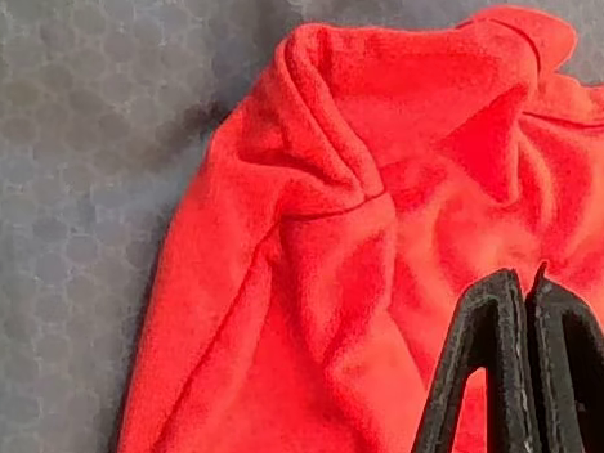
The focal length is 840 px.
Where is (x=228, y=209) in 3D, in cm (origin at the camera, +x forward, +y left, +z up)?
(20.5, 1.7, 0.4)

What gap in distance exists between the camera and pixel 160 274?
0.203m

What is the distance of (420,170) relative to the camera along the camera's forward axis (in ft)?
0.772

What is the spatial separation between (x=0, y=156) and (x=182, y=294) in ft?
0.155

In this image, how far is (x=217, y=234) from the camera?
0.204 meters

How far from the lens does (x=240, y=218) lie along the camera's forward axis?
205 millimetres

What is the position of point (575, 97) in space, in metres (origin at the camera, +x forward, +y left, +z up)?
(0.257, -0.085, 0.041)

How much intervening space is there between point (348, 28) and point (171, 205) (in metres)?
0.061

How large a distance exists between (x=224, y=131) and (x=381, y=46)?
4.4 centimetres

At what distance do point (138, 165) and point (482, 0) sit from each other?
11.3cm

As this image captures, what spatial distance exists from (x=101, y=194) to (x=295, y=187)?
1.73 inches

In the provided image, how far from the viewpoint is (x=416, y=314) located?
0.233 meters

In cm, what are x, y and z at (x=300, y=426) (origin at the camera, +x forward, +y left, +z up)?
(21.6, 0.0, -5.2)

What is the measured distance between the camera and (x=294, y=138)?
205 millimetres

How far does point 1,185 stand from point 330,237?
0.237ft

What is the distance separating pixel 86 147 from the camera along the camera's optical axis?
0.661ft

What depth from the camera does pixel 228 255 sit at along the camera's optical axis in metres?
0.204

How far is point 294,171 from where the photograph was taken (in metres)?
0.206
